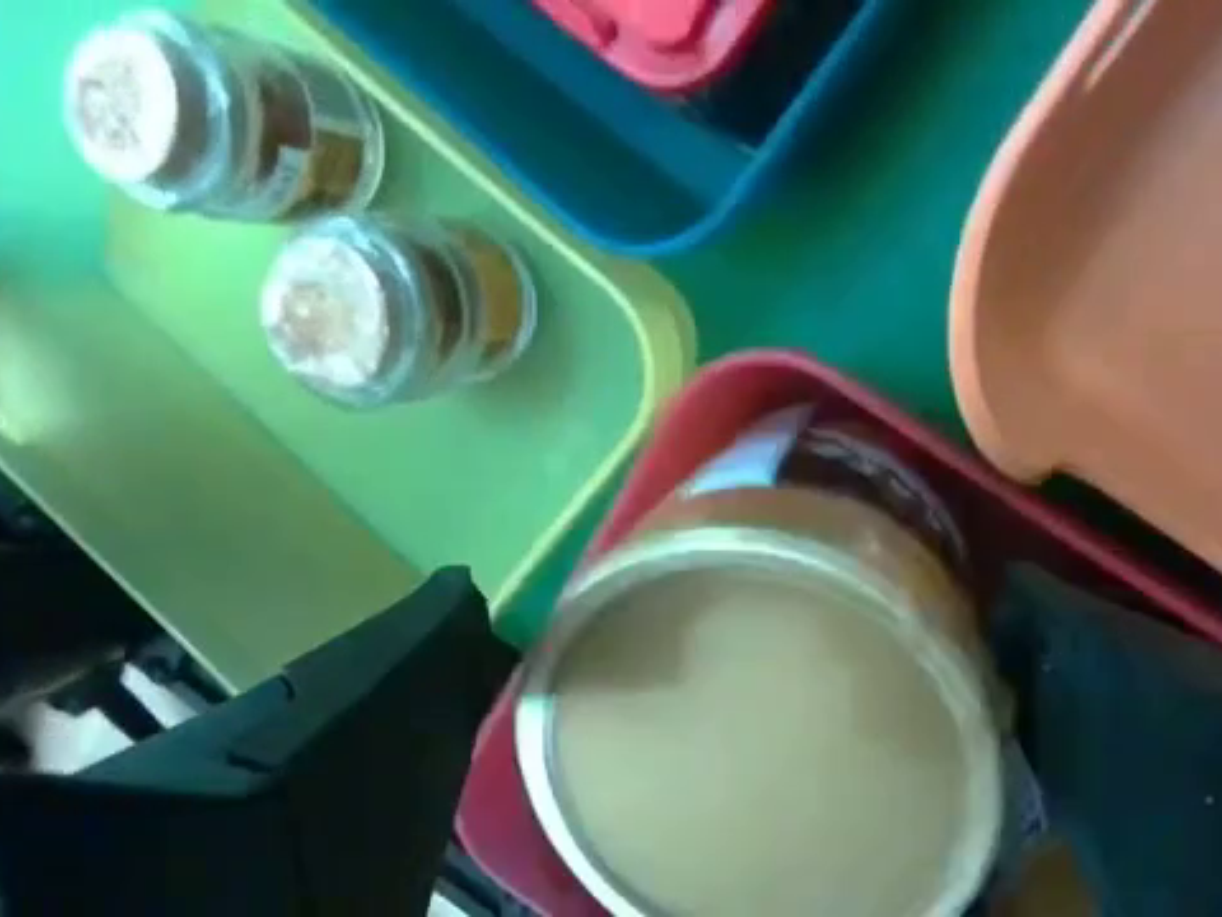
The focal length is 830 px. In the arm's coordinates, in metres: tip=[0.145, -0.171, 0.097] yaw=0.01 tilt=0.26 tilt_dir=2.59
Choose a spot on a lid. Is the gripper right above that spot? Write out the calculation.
Lid: pixel (759, 750)
Spot straight below the gripper: (738, 609)
Gap right in the image ≈ 0.005 m
Gap up in the image ≈ -0.013 m
Image right, in the arm's axes = (cos(yaw), sin(yaw)) = (cos(0.01), sin(0.01)) = (1.000, 0.010)
Image up, in the arm's axes = (-sin(yaw), cos(yaw)) = (-0.010, 1.000)
Move = gap right × image right + gap up × image up = 0.005 × (1.000, 0.010) + (-0.013) × (-0.010, 1.000) = (0.005, -0.013) m
Goal = tip + move = (0.145, -0.171) + (0.005, -0.013) = (0.150, -0.184) m
Length of the move = √(0.005² + (-0.013)²) = 0.014 m
Lined up (within 0.02 m)? 0.014 < 0.02, so yes
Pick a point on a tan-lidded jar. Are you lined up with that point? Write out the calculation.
Tan-lidded jar: pixel (395, 304)
Spot straight below the gripper: (738, 609)
Gap right in the image ≈ -0.077 m
Gap up in the image ≈ 0.039 m
Image right, in the arm's axes = (cos(yaw), sin(yaw)) = (cos(0.01), sin(0.01)) = (1.000, 0.010)
Image up, in the arm's axes = (-sin(yaw), cos(yaw)) = (-0.010, 1.000)
Move = gap right × image right + gap up × image up = -0.077 × (1.000, 0.010) + 0.039 × (-0.010, 1.000) = (-0.077, 0.038) m
Goal = tip + move = (0.145, -0.171) + (-0.077, 0.038) = (0.068, -0.133) m
Length of the move = √((-0.077)² + 0.038²) = 0.086 m
Lined up (within 0.02 m)? 0.086 ≥ 0.02, so no
